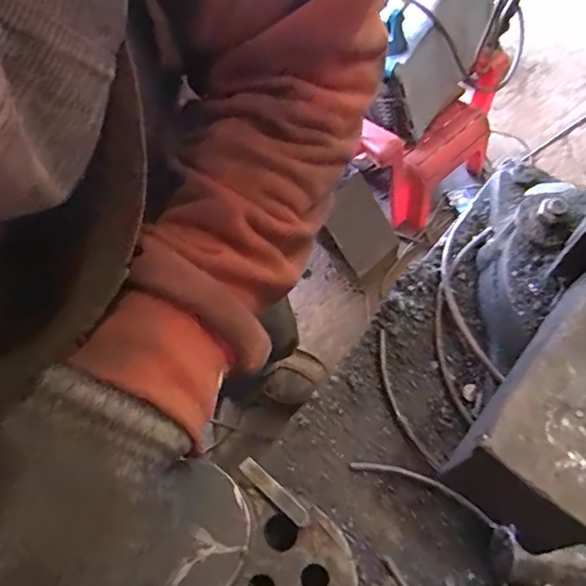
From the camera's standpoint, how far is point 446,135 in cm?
134.2

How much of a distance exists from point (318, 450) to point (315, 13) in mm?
273

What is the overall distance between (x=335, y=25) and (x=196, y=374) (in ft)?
0.57

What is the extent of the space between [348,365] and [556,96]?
5.216 ft

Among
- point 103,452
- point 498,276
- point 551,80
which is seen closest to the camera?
point 103,452

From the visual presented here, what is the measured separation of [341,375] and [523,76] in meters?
1.53

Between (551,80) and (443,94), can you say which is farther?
(551,80)

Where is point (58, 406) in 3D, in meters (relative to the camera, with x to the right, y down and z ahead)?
(-0.102, 0.049, 0.227)

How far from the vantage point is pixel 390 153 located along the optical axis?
1.22 m

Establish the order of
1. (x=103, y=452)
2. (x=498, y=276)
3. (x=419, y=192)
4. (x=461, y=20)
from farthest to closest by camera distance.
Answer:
(x=419, y=192) > (x=461, y=20) > (x=498, y=276) > (x=103, y=452)

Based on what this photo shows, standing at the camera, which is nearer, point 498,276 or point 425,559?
point 425,559

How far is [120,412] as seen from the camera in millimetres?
226

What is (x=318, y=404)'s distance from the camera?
15.11 inches

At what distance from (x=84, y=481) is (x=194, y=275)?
0.10 metres

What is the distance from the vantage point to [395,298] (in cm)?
39.6

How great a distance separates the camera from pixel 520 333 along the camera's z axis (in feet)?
1.17

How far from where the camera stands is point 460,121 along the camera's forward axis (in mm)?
1381

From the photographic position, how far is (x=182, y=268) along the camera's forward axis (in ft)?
0.81

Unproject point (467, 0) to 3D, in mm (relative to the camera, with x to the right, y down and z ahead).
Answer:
(374, -628, 1123)

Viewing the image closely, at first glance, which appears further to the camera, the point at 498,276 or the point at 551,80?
the point at 551,80

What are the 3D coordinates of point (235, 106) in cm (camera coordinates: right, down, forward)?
(-2.9, -9.6, 26.9)

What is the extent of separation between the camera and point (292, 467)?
0.37 meters
